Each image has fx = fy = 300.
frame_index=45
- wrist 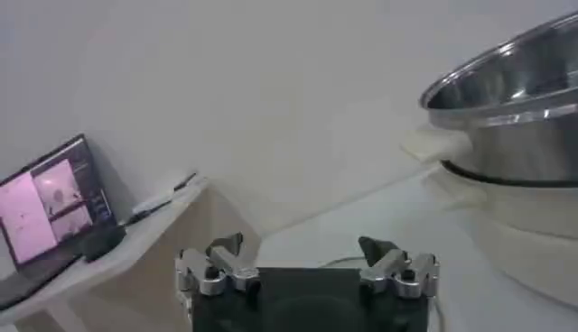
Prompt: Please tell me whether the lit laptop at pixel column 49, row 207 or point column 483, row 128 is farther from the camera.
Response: the lit laptop at pixel column 49, row 207

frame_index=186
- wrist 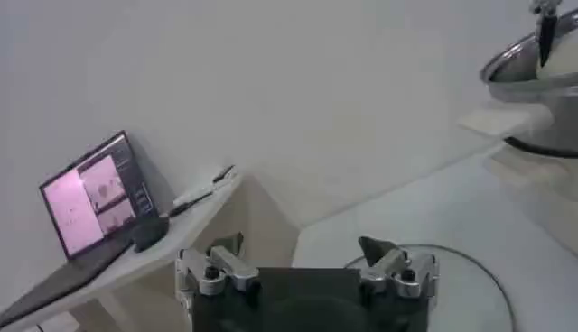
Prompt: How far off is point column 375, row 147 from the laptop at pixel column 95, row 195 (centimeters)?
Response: about 78.7 centimeters

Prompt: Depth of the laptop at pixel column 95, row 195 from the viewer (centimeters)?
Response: about 85.6 centimeters

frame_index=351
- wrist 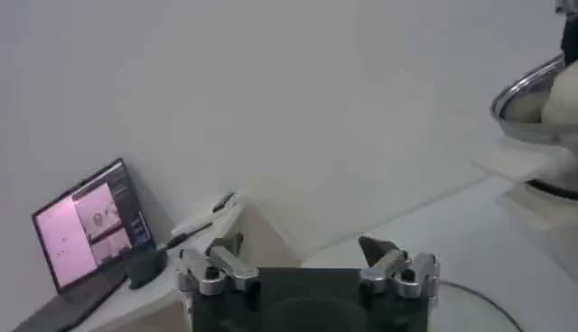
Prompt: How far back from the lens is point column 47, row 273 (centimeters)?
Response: about 97.6 centimeters

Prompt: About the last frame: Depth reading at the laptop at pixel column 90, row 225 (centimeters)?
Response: about 82.5 centimeters

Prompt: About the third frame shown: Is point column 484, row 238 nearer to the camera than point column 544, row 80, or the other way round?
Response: point column 544, row 80

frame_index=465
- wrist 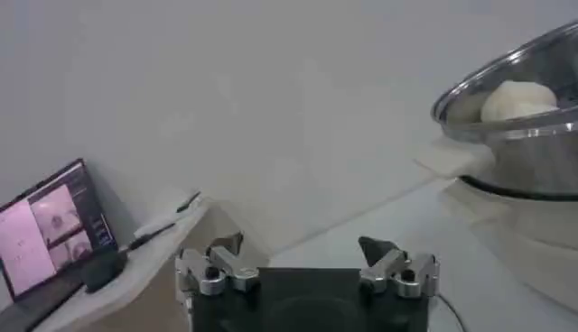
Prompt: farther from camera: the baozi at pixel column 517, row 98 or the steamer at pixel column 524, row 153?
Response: the baozi

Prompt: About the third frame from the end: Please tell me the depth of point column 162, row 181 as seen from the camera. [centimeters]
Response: about 84.3 centimeters

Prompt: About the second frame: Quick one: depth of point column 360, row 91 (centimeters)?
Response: about 65.0 centimeters

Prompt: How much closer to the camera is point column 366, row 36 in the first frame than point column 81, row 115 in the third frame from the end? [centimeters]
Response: 22.7 centimeters

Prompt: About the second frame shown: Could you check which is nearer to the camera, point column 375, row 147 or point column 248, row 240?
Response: point column 375, row 147

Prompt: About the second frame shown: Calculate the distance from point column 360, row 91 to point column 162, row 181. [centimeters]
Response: about 58.8 centimeters

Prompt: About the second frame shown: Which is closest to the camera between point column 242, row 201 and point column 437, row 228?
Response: point column 437, row 228

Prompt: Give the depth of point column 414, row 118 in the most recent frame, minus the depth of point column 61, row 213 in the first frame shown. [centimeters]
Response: -17.6 centimeters

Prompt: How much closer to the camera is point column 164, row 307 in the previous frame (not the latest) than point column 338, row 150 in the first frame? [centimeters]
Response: 26.0 centimeters

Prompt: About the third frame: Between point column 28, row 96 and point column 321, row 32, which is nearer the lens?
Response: point column 321, row 32

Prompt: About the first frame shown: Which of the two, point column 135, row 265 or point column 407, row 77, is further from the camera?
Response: point column 135, row 265

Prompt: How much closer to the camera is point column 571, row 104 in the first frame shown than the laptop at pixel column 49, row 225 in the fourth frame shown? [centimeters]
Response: 59.5 centimeters

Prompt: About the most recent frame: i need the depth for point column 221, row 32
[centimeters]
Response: about 63.5 centimeters

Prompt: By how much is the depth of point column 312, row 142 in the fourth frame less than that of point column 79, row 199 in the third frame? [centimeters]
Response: 15.9 centimeters

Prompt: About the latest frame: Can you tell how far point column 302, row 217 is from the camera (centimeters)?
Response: about 73.5 centimeters

